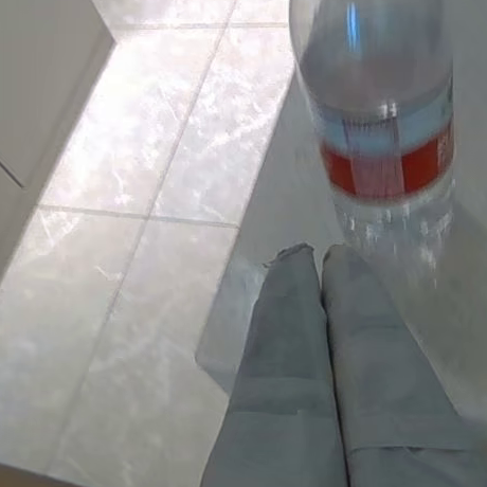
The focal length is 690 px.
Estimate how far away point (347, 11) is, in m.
0.260
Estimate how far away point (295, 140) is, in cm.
45.8
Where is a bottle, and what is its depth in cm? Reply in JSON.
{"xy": [368, 15], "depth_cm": 26.0}
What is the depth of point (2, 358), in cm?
165.7
